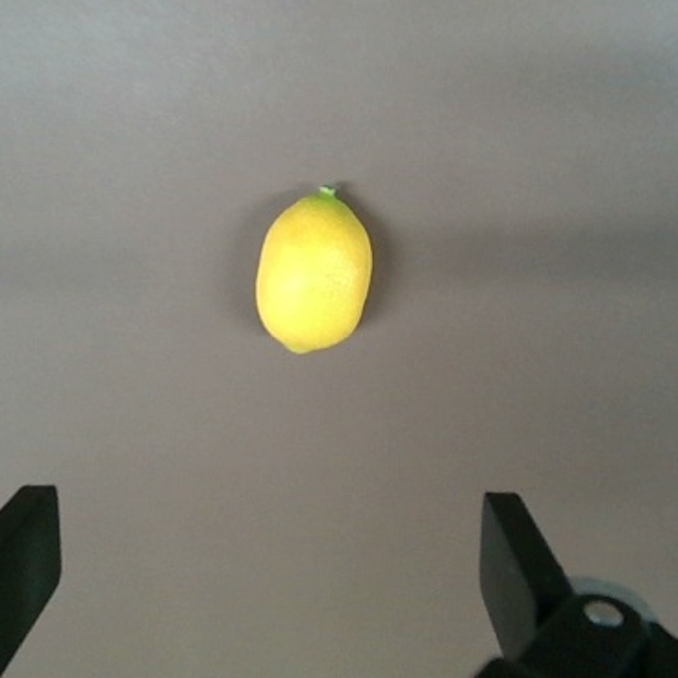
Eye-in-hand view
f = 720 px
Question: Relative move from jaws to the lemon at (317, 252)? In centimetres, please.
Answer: right by 1.0 centimetres, up by 4.5 centimetres and forward by 21.9 centimetres

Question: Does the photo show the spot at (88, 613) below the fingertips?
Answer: yes

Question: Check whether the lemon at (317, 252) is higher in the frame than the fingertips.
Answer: yes

